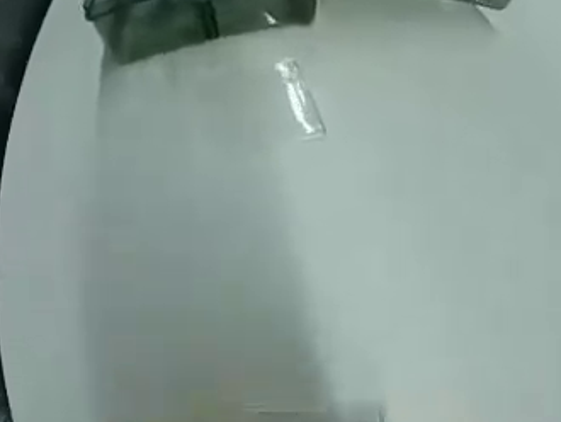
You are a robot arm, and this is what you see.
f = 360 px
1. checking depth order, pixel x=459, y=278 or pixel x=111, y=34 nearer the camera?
The closer one is pixel x=459, y=278.
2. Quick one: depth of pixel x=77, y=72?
I'd estimate 18.5 centimetres.
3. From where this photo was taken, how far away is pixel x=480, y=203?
That's 13.9 centimetres.
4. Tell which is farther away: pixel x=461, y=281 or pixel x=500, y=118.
Pixel x=500, y=118, by depth.
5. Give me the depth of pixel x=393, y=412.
Its depth is about 11.0 centimetres.
